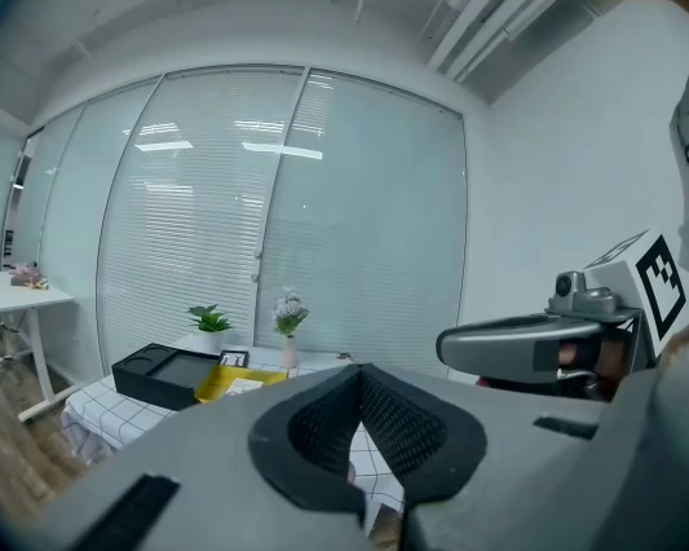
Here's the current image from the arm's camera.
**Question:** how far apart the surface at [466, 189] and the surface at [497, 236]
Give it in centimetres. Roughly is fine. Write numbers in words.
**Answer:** thirty-six centimetres

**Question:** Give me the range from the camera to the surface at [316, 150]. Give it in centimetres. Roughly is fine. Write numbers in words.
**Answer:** ninety centimetres

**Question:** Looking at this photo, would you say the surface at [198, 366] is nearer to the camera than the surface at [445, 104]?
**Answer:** yes

